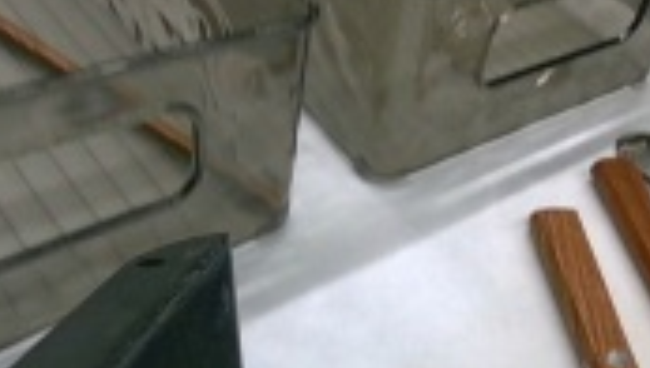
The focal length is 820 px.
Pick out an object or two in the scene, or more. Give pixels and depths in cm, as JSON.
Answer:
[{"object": "fork handle", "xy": [603, 343], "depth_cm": 22.2}]

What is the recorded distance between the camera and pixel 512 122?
0.961ft

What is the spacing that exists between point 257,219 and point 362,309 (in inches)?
1.60

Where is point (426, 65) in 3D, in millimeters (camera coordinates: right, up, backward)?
(31, 35, -242)

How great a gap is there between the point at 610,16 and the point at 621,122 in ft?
0.164

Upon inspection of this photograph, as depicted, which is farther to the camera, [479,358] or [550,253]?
[550,253]

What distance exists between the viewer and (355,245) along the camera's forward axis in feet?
0.834

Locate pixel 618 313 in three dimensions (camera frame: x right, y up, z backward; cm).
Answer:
(9.2, -4.1, -24.3)

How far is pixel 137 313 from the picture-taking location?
0.269ft

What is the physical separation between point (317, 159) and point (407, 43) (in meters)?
0.062

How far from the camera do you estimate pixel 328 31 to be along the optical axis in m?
0.261

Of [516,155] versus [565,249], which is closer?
[565,249]

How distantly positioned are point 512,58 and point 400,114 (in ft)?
0.331

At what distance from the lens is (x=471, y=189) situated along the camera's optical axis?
278mm

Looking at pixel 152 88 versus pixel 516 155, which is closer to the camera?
pixel 152 88

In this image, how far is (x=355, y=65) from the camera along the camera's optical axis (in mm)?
255

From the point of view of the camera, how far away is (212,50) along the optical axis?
0.192 meters

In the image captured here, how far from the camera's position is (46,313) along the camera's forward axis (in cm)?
21.8
